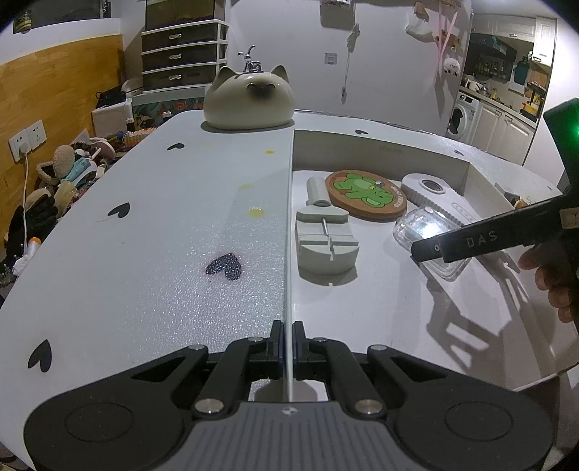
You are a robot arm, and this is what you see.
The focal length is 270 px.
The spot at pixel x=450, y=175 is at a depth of 33.3 cm.
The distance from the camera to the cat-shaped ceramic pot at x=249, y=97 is 40.0 cm.
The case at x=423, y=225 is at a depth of 24.6 cm.
